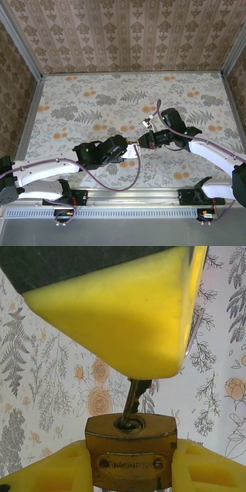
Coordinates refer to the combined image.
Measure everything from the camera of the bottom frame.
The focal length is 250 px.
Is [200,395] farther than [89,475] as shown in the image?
Yes

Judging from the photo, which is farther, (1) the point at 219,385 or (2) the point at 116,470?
(1) the point at 219,385

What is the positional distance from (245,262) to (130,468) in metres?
0.215

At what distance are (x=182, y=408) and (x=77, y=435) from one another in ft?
0.512

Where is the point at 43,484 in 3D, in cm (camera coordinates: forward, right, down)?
(7.2, -2.3, 3.3)

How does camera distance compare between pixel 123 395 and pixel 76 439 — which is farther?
pixel 76 439

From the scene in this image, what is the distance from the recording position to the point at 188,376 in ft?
0.805

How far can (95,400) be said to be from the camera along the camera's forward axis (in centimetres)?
31.9

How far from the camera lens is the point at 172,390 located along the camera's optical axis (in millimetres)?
255

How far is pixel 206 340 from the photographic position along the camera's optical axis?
0.237 m

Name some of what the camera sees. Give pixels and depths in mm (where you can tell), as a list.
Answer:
- brass padlock [131,455]: 77 mm
- thin silver key [135,395]

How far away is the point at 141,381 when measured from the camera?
0.076 metres

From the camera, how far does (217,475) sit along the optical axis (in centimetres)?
7.1

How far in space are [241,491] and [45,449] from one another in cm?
36.0

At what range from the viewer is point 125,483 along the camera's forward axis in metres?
0.083

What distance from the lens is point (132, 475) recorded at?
81 millimetres

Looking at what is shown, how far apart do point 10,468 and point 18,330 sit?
0.781ft

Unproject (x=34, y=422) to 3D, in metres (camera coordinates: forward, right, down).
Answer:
(0.398, -0.138, 0.084)
